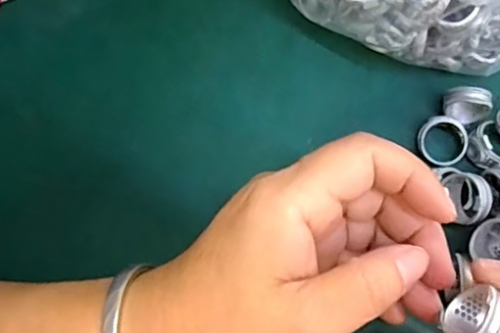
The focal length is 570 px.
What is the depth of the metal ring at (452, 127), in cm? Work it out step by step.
Endpoints: (416, 141), (468, 141)
Actual size ≈ 2.7 cm
Size in the image = 468 - 416 = 52 px
Depth = focal length × actual size / size in the image = 570 × 2.7 / 52 = 29.6 cm
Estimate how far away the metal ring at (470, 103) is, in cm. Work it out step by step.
Endpoints: (442, 105), (493, 105)
Actual size ≈ 2.6 cm
Size in the image = 493 - 442 = 51 px
Depth = focal length × actual size / size in the image = 570 × 2.6 / 51 = 29.1 cm
